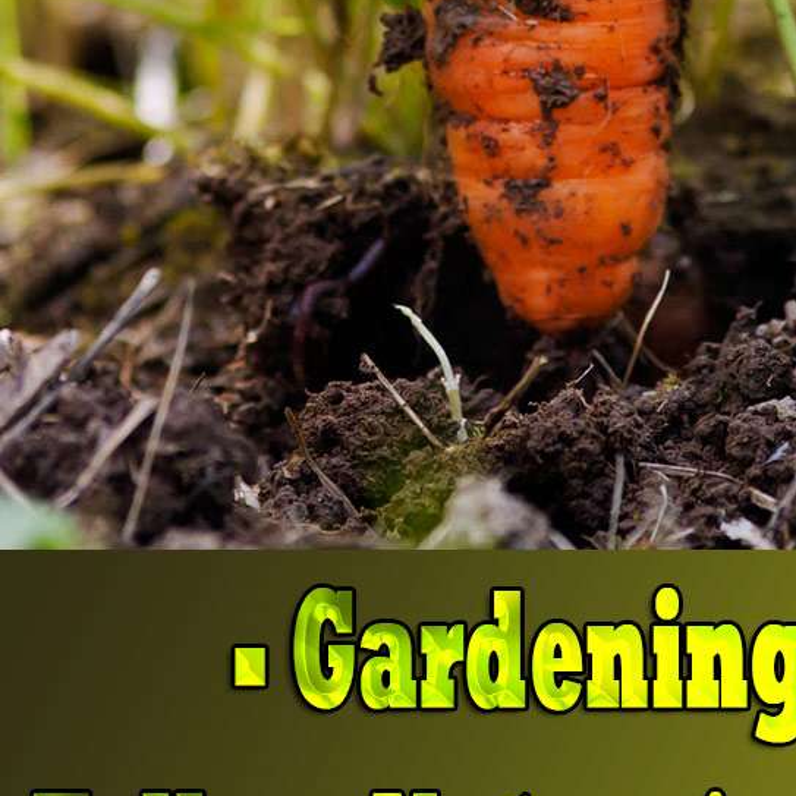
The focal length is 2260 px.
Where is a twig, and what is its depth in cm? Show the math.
Pixel: (160, 418)
Endpoints: (126, 544), (194, 286)
Size in pixels = √((194 − 126)² + (544 − 286)²) = 267 px
Physical size ≈ 4.3 cm
Depth = focal length × physical size ÷ size in pixels = 2260 × 4.3 ÷ 267 = 36.4 cm
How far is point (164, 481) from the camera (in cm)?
36.1
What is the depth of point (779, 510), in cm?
37.5
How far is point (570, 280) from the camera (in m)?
0.466
